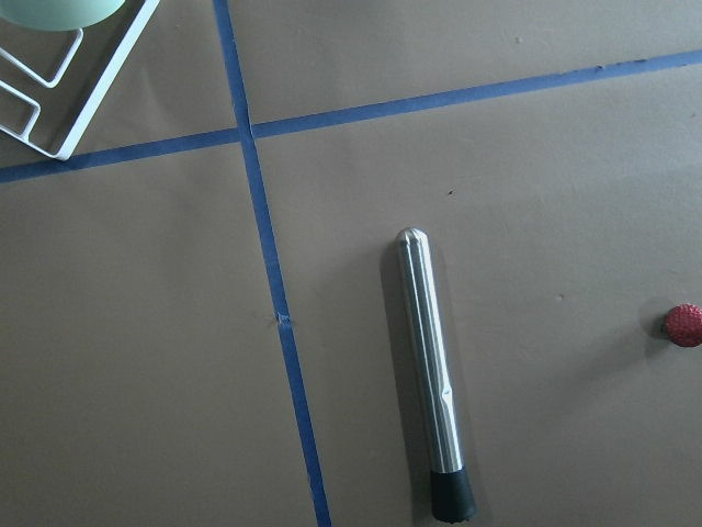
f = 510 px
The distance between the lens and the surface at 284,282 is 361 mm.
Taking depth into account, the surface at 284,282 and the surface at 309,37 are 171 mm apart.
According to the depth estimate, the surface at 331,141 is 359 mm from the camera.
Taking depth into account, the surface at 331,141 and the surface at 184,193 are 108 mm apart.
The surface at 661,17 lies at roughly 378 mm from the camera.
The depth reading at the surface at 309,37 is 354 mm.
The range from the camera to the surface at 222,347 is 358 mm.
